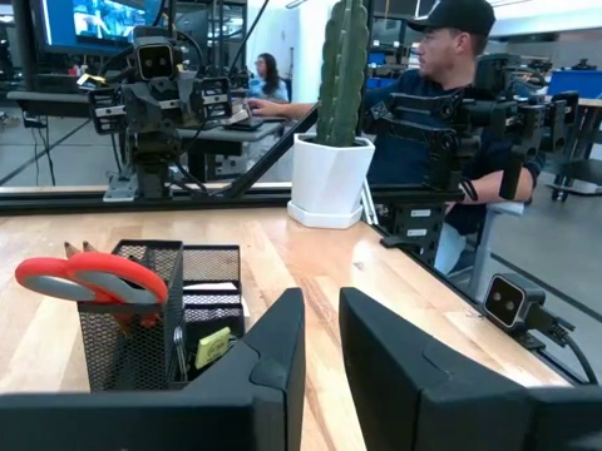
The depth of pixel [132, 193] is 70.4 centimetres.
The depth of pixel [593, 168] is 361.7 centimetres.
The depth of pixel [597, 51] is 434.5 centimetres.
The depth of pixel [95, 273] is 20.5 centimetres.
